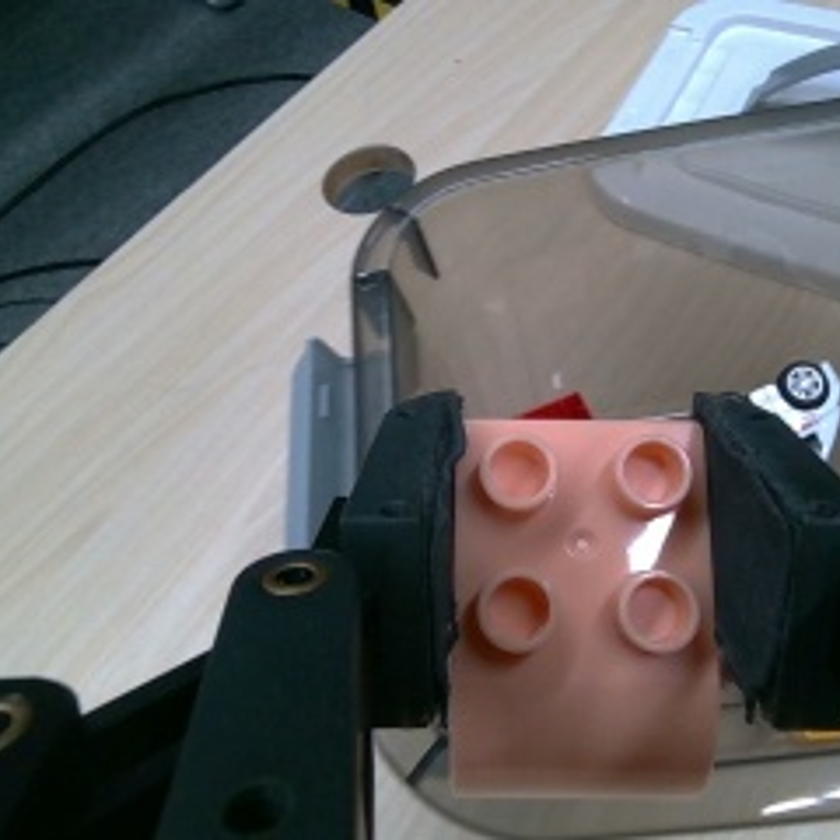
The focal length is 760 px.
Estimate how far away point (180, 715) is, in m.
0.067
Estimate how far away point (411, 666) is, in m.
0.077
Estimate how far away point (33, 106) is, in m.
1.503
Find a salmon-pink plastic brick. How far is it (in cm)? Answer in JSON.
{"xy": [586, 680], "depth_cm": 9.1}
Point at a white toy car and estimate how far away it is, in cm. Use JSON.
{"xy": [803, 397], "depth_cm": 25.4}
